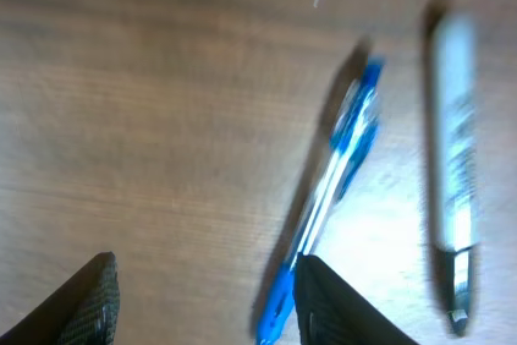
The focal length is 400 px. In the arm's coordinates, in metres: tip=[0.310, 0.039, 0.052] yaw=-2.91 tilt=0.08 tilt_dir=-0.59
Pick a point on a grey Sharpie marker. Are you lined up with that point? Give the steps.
Grey Sharpie marker: pixel (451, 49)
Going straight down, the gripper lands at: (217, 158)
Offset right in the image ~ 0.073 m
Offset up in the image ~ 0.045 m
Image right, in the arm's axes = (cos(yaw), sin(yaw)) = (cos(-2.91), sin(-2.91)) = (-0.973, -0.230)
Image up, in the arm's axes = (-sin(yaw), cos(yaw)) = (0.230, -0.973)
Move = offset right * image right + offset up * image up = 0.073 * (-0.973, -0.230) + 0.045 * (0.230, -0.973) = (-0.061, -0.061) m
New position = tip + move = (0.310, 0.039) + (-0.061, -0.061) = (0.249, -0.022) m
Distance to move = sqrt((-0.061)**2 + (-0.061)**2) = 0.086 m
Lined up (within 0.02 m)? 0.086 >= 0.02, so no
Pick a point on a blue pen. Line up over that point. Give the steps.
Blue pen: pixel (353, 132)
Going straight down, the gripper lands at: (217, 158)
Offset right in the image ~ 0.047 m
Offset up in the image ~ 0.016 m
Image right, in the arm's axes = (cos(yaw), sin(yaw)) = (cos(-2.91), sin(-2.91)) = (-0.973, -0.230)
Image up, in the arm's axes = (-sin(yaw), cos(yaw)) = (0.230, -0.973)
Move = offset right * image right + offset up * image up = 0.047 * (-0.973, -0.230) + 0.016 * (0.230, -0.973) = (-0.042, -0.026) m
New position = tip + move = (0.310, 0.039) + (-0.042, -0.026) = (0.268, 0.013) m
Distance to move = sqrt((-0.042)**2 + (-0.026)**2) = 0.049 m
Already lined up (within 0.02 m)? 0.049 >= 0.02, so no
